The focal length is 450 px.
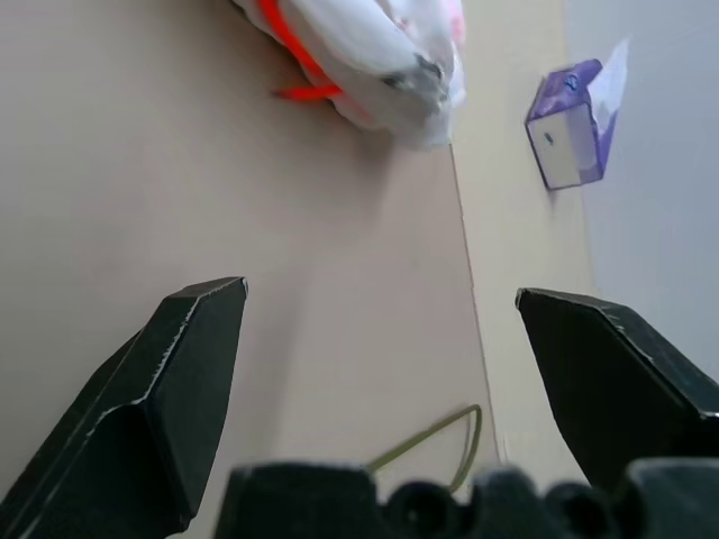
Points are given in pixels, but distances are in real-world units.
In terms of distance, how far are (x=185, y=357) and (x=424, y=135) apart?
0.533 ft

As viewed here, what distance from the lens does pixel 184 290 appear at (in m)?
0.088

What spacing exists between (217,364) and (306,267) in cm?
11.0

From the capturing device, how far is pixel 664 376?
6.1cm

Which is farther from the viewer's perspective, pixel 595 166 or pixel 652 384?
pixel 595 166

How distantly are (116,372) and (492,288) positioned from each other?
32.6 cm

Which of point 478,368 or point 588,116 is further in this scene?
point 588,116

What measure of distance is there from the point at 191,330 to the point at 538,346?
0.230ft

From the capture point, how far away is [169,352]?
0.065 meters

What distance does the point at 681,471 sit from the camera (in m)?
0.050

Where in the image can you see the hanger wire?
(419,439)

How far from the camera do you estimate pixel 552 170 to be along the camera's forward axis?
48.8 cm

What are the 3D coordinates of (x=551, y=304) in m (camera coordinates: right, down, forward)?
(0.039, 0.007, 0.089)

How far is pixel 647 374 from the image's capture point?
0.063 meters

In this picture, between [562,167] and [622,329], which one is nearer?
[622,329]

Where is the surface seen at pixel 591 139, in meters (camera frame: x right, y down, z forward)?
(0.241, -0.132, 0.453)

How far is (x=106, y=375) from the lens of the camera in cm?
6.2

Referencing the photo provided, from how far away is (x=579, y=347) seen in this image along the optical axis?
7.8cm
